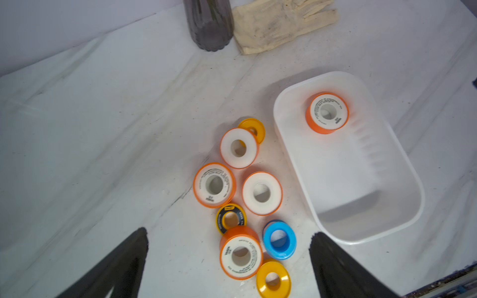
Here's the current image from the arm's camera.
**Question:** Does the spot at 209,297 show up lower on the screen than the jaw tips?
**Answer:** Yes.

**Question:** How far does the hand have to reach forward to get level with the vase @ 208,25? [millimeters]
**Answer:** Looks like 347 mm.

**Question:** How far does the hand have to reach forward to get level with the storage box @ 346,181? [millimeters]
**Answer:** Looks like 186 mm.

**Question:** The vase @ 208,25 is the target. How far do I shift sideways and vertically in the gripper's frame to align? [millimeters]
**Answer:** It's 53 mm left and 140 mm up.

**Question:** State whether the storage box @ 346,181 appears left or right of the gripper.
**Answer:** Right.

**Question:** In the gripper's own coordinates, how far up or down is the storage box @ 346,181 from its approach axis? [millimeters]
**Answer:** Go 104 mm down.

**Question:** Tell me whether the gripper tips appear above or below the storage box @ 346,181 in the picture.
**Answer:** The gripper tips appear below the storage box @ 346,181 in the picture.

